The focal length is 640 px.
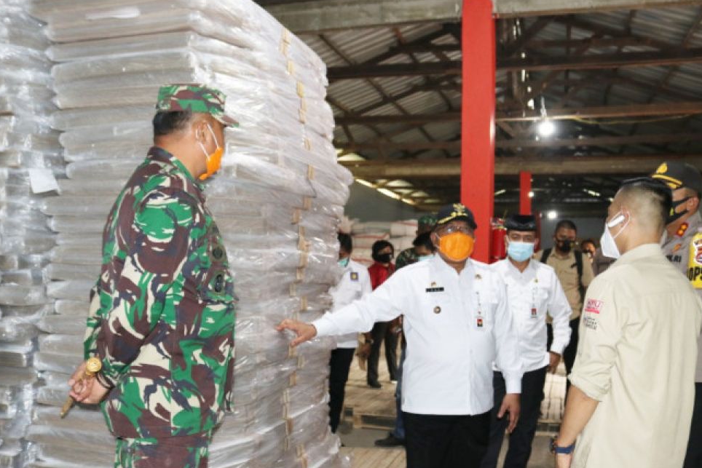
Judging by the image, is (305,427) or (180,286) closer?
(180,286)

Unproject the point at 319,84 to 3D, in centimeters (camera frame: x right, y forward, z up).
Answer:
(-19, 383, 90)

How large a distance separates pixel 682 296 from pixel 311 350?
6.64 ft

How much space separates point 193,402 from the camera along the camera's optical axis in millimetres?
2110

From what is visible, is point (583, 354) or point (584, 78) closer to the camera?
point (583, 354)

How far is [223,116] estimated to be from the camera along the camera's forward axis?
2.32 m

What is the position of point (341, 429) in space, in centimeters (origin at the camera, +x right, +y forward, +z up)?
(-9, 601, -186)

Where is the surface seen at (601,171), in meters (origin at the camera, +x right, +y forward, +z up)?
(6.29, 16.22, 1.57)

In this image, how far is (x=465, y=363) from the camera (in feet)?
9.73

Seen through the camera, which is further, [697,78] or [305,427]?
[697,78]

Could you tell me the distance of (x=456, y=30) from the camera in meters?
11.5

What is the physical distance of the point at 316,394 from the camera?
367 centimetres

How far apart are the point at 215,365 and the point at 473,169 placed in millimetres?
4666

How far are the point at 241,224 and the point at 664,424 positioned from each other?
181 centimetres

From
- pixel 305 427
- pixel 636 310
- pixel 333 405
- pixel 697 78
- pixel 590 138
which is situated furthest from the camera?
pixel 590 138

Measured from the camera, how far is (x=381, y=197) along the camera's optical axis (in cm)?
2553

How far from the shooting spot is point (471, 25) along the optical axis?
6920mm

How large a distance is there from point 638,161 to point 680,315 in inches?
609

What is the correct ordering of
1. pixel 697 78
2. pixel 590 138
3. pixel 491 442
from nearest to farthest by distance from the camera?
pixel 491 442, pixel 697 78, pixel 590 138

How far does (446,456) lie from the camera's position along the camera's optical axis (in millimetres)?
3020

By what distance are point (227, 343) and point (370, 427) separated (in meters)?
4.10

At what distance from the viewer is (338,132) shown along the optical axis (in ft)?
55.8

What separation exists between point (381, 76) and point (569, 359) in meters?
6.75
